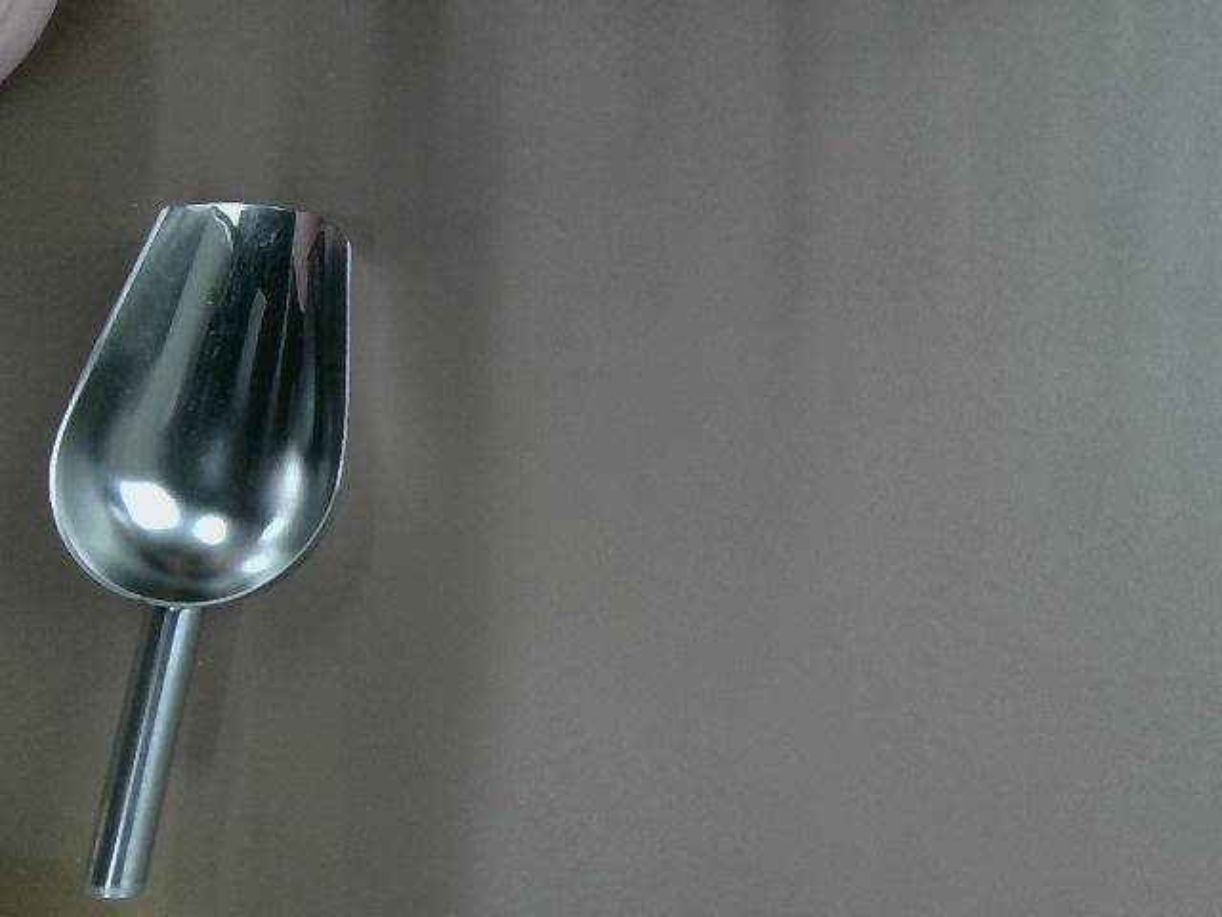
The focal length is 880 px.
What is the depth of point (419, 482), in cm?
33.1
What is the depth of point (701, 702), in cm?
33.0
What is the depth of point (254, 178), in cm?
33.0
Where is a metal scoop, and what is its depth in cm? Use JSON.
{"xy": [197, 457], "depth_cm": 29.6}
